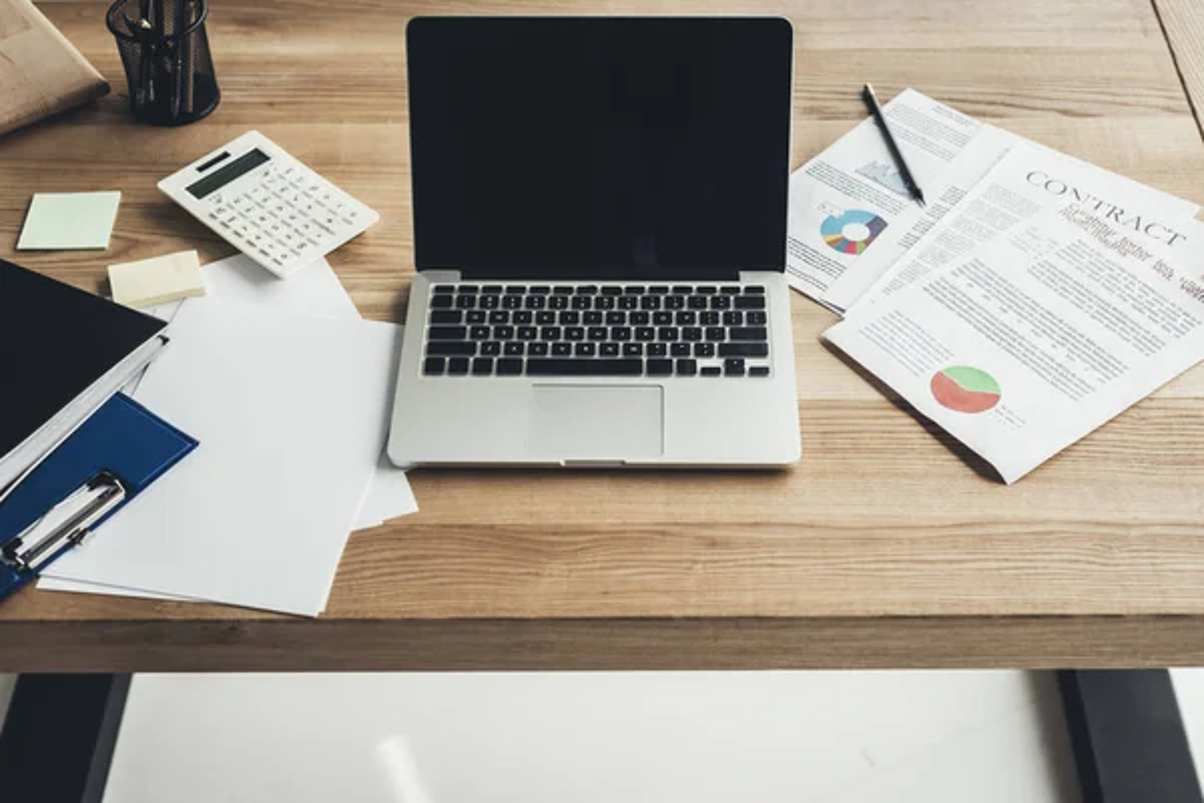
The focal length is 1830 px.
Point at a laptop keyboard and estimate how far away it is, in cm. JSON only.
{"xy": [598, 332], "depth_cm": 143.7}
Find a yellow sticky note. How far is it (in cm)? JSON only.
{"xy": [157, 280], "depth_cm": 149.4}
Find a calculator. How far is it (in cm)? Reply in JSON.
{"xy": [267, 203], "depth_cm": 154.3}
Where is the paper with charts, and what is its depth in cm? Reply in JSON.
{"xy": [879, 205], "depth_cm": 155.1}
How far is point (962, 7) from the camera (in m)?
1.719
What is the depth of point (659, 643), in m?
1.340
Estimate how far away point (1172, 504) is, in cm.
136.0
